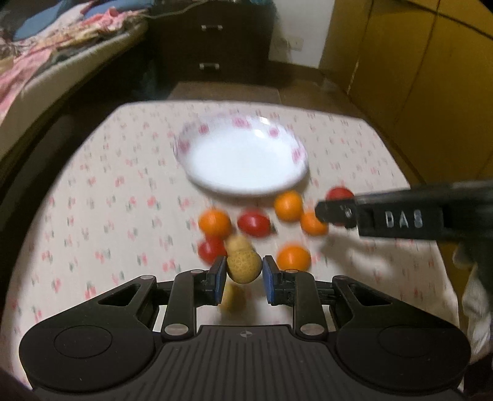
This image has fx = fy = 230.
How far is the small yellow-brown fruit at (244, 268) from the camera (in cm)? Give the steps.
Actual size ≈ 2.2 cm
Edge pixels: (244, 250), (244, 283)
Size in the image = 283 − 250 = 33 px
Depth = focal length × actual size ÷ size in the image = 230 × 2.2 ÷ 33 = 15.3 cm
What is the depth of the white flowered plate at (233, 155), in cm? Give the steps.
Actual size ≈ 18.0 cm
Edge pixels: (175, 152), (307, 156)
Size in the image = √((307 − 175)² + (156 − 152)²) = 132 px
Depth = focal length × actual size ÷ size in the image = 230 × 18.0 ÷ 132 = 31.4 cm
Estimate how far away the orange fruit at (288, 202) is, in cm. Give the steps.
Actual size ≈ 3.5 cm
Edge pixels: (288, 191), (288, 221)
Size in the image = 221 − 191 = 30 px
Depth = focal length × actual size ÷ size in the image = 230 × 3.5 ÷ 30 = 26.8 cm
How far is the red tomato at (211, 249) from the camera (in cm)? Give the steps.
Actual size ≈ 2.7 cm
Edge pixels: (199, 257), (223, 242)
Size in the image = √((223 − 199)² + (257 − 242)²) = 28 px
Depth = focal length × actual size ÷ size in the image = 230 × 2.7 ÷ 28 = 22.2 cm
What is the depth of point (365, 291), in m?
0.08
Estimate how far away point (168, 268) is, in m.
0.22
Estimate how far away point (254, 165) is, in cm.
32.5
